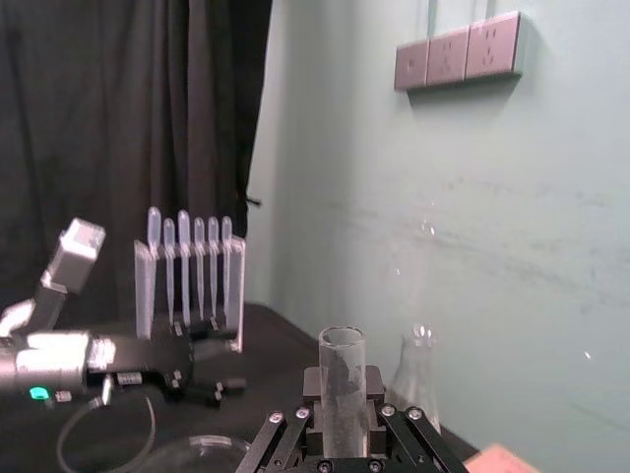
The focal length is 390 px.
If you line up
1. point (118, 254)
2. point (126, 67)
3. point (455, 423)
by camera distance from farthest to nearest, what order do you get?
point (118, 254)
point (126, 67)
point (455, 423)

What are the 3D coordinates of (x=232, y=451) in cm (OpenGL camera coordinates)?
(-6.4, -15.6, -28.8)

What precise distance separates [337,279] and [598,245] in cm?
67.8

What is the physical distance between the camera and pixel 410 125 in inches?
34.79

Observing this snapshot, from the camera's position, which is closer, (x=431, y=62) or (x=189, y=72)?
(x=431, y=62)

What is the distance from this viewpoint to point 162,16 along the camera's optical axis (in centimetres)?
98.7

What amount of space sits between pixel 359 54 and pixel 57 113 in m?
0.832

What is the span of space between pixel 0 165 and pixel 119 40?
1.514 ft

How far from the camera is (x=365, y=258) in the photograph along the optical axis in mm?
1039

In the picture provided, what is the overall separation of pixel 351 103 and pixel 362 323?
59.7cm

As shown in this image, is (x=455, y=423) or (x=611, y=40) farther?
(x=455, y=423)

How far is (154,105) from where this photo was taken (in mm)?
1038

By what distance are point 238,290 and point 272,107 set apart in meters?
0.926

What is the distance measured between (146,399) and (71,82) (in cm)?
94.0

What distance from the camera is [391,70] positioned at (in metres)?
0.923

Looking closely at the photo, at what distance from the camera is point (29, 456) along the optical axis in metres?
0.415

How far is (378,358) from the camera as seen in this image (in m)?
1.021

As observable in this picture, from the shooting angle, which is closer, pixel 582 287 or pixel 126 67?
pixel 582 287

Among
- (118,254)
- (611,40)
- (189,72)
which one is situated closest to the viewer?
(611,40)

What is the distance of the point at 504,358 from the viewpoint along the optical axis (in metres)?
0.729

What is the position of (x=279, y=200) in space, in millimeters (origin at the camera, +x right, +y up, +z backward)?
(-143, 153, -1402)

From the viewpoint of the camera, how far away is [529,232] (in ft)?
2.225

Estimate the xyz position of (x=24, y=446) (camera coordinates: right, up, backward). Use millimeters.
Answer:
(-326, -226, -427)
